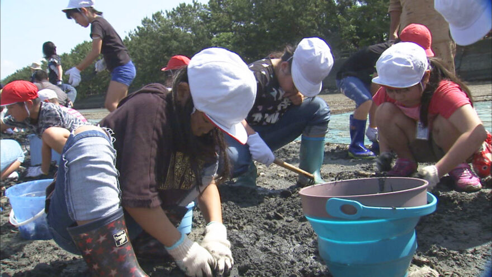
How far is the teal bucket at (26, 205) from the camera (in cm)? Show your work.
Endpoints: (29, 181), (29, 240)
Real size ≈ 34.6 cm
Apparent size = 240 - 181 = 59 px
Focal length ≈ 420 px
Distance = focal length * real size / apparent size = 420 * 34.6 / 59 = 246.3 cm
